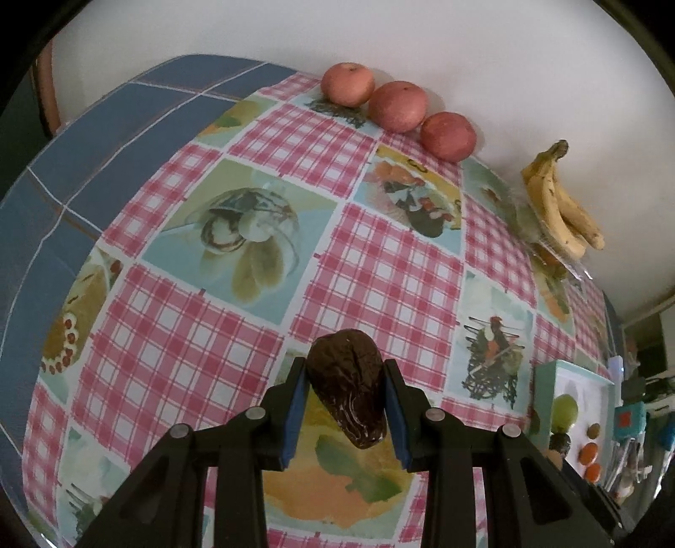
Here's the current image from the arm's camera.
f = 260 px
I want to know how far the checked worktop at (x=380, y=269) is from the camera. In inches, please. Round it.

8

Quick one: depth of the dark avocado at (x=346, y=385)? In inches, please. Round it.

4

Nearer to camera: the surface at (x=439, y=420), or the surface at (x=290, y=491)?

surface at (x=439, y=420)

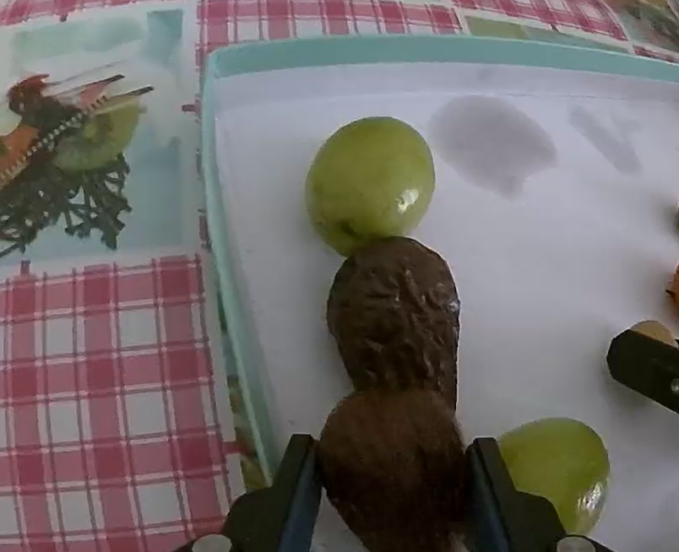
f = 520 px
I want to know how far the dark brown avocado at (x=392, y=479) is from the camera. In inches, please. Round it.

4

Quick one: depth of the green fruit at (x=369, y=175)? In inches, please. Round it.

6

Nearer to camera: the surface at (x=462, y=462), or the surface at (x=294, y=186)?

surface at (x=462, y=462)

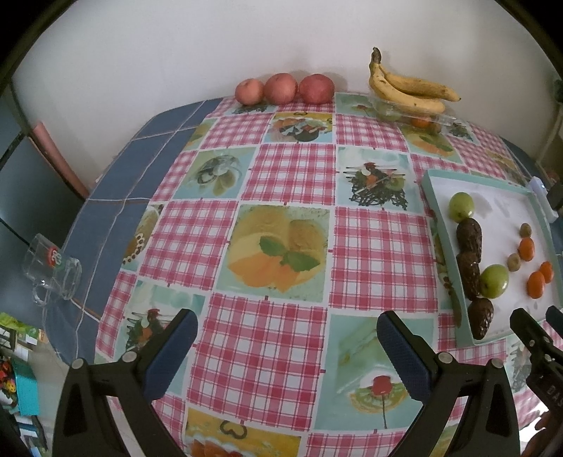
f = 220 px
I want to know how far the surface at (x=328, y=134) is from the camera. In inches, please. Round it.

13

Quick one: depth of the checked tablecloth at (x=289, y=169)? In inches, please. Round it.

12

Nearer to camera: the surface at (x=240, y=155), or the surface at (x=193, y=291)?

surface at (x=193, y=291)

